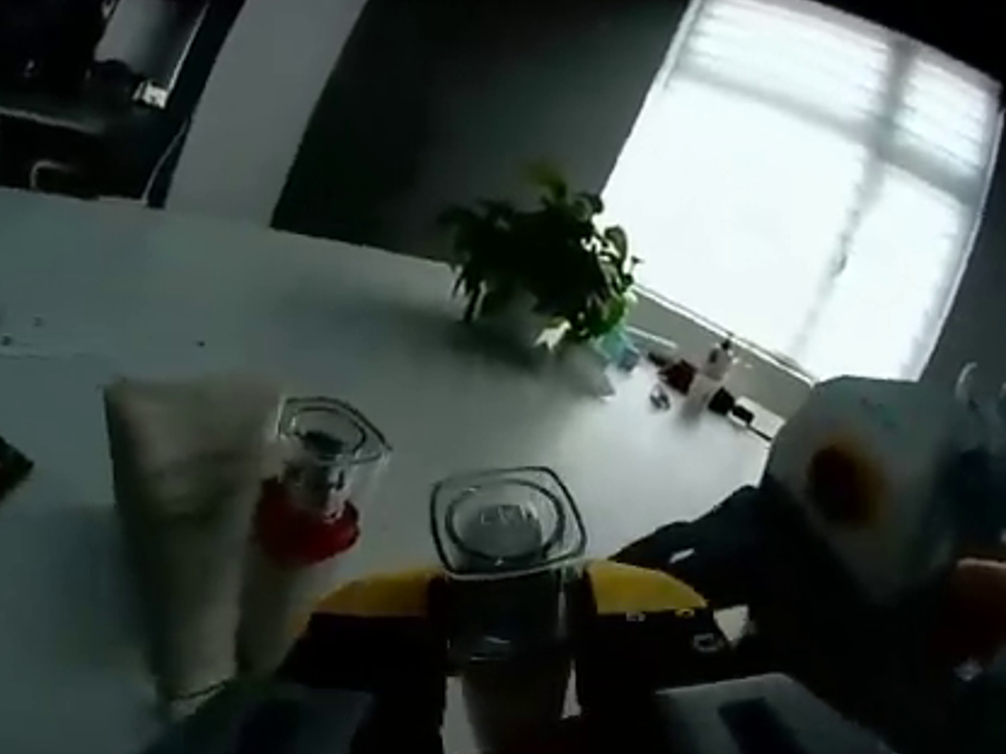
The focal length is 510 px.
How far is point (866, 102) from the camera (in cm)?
182.8
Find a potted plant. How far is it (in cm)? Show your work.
Position in the image: (540, 269)
Endpoints: (511, 204), (576, 342)
Size in pixels = sqrt((576 - 511)^2 + (342 - 204)^2) = 153 px
Actual size: about 30.6 cm
Depth = focal length * actual size / size in pixels = 510 * 30.6 / 153 = 102.0 cm
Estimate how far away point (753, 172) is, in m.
2.15
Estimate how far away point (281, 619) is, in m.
0.17
